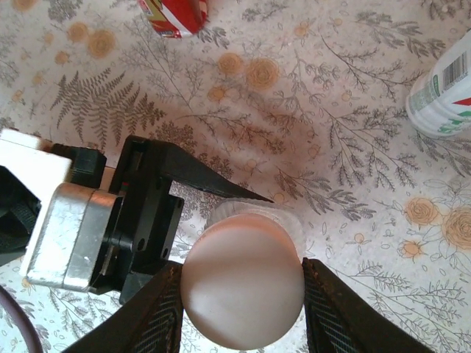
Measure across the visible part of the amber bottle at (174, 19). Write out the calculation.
Real size: about 6.7 cm
Opposite edges: (148, 19), (206, 19)
Size in pixels = 206 - 148 = 58 px
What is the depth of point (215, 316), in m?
0.088
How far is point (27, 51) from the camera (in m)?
0.383
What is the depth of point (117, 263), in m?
0.182
